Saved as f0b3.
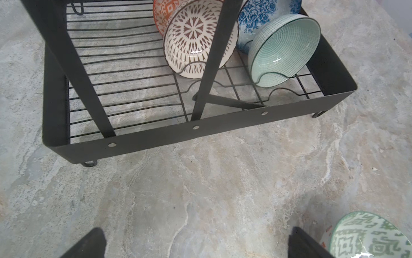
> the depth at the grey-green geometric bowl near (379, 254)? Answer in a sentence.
Measured from the camera, the grey-green geometric bowl near (379, 254) is 10 inches away.
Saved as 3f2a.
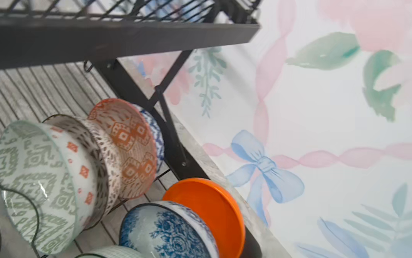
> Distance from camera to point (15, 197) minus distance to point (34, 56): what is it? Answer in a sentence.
With point (34, 56) set to zero depth, point (15, 197) sits at 6 inches.
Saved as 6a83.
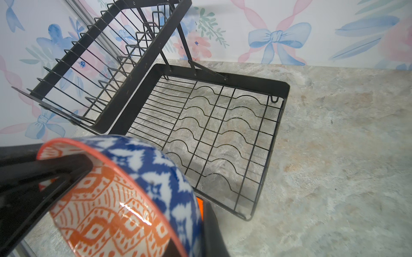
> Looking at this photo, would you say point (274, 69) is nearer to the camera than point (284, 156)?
no
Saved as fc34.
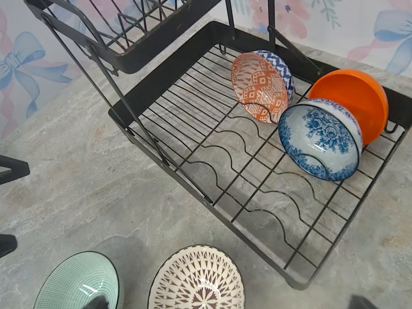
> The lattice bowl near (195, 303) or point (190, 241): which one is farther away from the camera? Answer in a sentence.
In terms of distance to the camera, between the lattice bowl near (195, 303) and point (190, 241) the larger belongs to point (190, 241).
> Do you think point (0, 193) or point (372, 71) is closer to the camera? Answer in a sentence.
Out of point (0, 193) and point (372, 71), closest to the camera is point (372, 71).
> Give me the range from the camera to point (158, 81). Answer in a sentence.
Point (158, 81) appears at a camera distance of 20 inches.
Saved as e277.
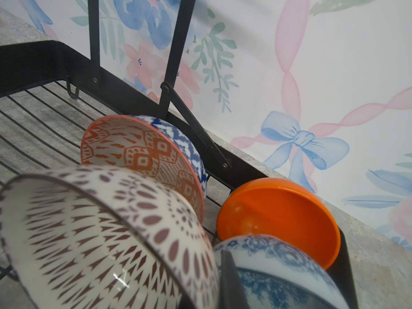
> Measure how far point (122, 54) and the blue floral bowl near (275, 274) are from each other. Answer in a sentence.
The vector from point (122, 54) to the blue floral bowl near (275, 274) has a length of 15 inches.
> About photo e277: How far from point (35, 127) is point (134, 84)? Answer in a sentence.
The real-world distance between point (134, 84) and point (35, 127) is approximately 7 inches.
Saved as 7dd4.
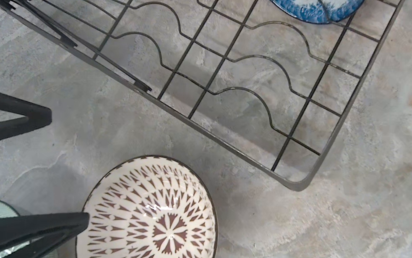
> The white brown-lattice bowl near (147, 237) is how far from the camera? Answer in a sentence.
The white brown-lattice bowl near (147, 237) is at a depth of 10 inches.
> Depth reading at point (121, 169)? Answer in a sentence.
The z-distance from the camera to point (121, 169) is 9 inches.
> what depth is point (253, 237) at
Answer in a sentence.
The picture puts point (253, 237) at a depth of 10 inches.
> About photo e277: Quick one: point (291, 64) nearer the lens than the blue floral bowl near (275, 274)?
no
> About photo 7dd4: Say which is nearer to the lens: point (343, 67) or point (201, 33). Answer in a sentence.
In the depth comparison of point (343, 67) and point (201, 33), the closer one is point (343, 67).
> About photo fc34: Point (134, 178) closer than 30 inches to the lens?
yes
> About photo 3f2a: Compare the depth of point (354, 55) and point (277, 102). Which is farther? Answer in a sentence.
From the camera's viewpoint, the farther of point (354, 55) and point (277, 102) is point (277, 102).
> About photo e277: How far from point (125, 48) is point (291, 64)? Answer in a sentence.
Going straight from point (291, 64) to point (125, 48) covers 11 inches.
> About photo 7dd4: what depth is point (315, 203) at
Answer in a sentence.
The range from the camera to point (315, 203) is 9 inches.
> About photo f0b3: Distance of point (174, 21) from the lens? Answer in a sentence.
The range from the camera to point (174, 21) is 11 inches.
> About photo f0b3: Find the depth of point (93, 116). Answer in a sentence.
From where the picture was taken, point (93, 116) is about 6 inches away.
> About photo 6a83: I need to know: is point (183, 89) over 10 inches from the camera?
yes
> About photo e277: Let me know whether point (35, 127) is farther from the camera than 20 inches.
no
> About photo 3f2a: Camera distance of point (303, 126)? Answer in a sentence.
The estimated depth of point (303, 126) from the camera is 17 inches.
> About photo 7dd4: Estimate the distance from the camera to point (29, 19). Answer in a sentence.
The picture puts point (29, 19) at a depth of 16 inches.
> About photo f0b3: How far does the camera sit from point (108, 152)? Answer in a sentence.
Relative to the camera, point (108, 152) sits at a depth of 8 inches.
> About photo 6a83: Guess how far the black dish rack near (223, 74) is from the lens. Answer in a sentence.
Seen from the camera, the black dish rack near (223, 74) lies at a depth of 15 inches.
